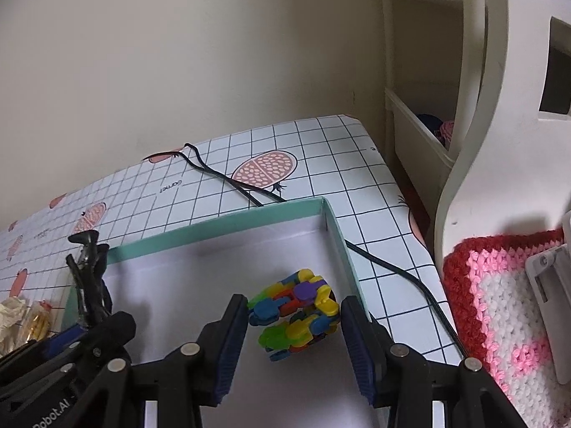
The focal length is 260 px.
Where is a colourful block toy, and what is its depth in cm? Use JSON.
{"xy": [304, 296], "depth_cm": 11.2}
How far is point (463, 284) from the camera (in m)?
0.146
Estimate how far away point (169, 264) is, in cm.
18.9
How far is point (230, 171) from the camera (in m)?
0.266
